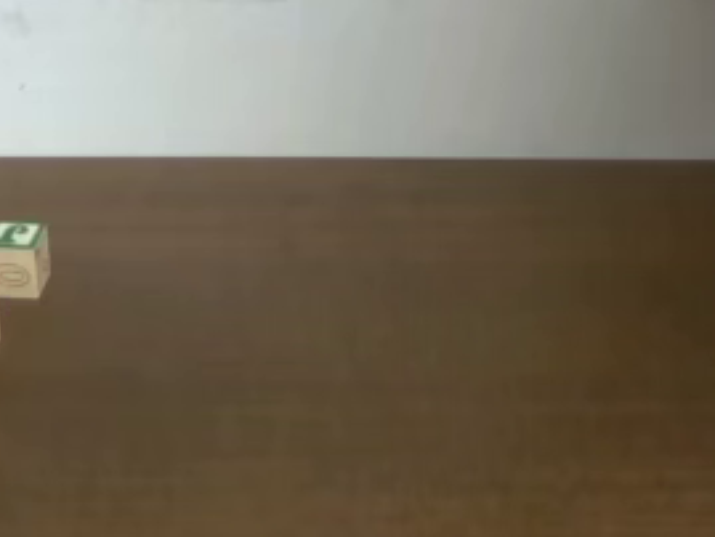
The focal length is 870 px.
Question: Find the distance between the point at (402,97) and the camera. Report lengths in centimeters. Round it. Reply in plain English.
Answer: The point at (402,97) is at a depth of 63 cm.

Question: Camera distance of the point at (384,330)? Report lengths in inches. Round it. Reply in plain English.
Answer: The point at (384,330) is at a depth of 18 in.

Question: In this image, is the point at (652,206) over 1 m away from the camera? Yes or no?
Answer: No

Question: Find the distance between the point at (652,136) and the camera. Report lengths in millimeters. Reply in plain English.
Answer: The depth of the point at (652,136) is 687 mm.

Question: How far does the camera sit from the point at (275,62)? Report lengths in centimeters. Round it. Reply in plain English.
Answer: From where the picture was taken, the point at (275,62) is about 60 cm away.

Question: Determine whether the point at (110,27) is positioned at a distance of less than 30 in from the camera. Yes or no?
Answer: Yes

